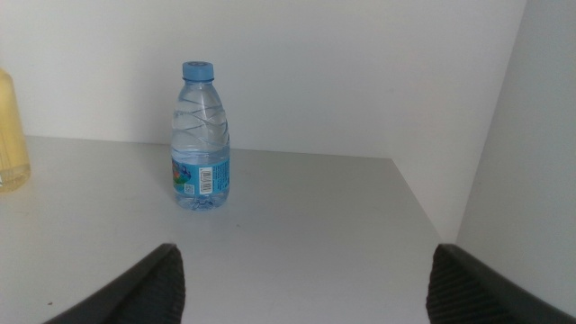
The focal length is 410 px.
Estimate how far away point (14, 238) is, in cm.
40.7
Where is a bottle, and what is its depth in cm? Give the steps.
Pixel: (201, 139)
Endpoints: (200, 62), (200, 210)
Span in pixels = 210 - 62 = 148 px
Physical span ≈ 17.1 cm
Depth = focal length · physical span / span in pixels = 410 · 17.1 / 148 = 47.4 cm
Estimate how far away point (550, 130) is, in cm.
51.6
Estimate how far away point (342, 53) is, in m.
0.606
